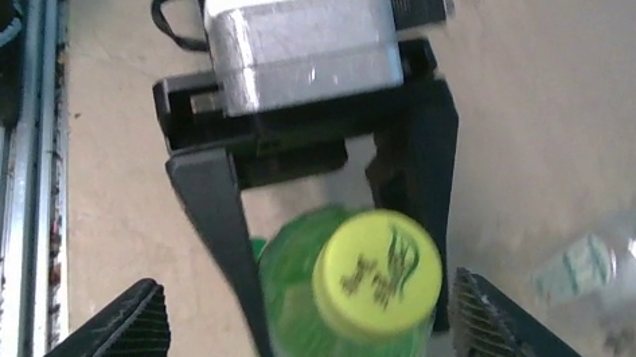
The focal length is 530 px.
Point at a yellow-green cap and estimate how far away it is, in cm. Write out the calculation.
Pixel: (377, 274)
Endpoints: (377, 210), (377, 338)
Span in pixels = 338 - 210 = 128 px
Actual span ~ 3.0 cm
Depth = focal length * actual span / span in pixels = 530 * 3.0 / 128 = 12.4 cm
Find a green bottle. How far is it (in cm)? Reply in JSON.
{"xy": [350, 278], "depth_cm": 12.5}
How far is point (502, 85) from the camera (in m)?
0.534
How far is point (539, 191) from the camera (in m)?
0.466
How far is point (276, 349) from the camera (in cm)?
16.3
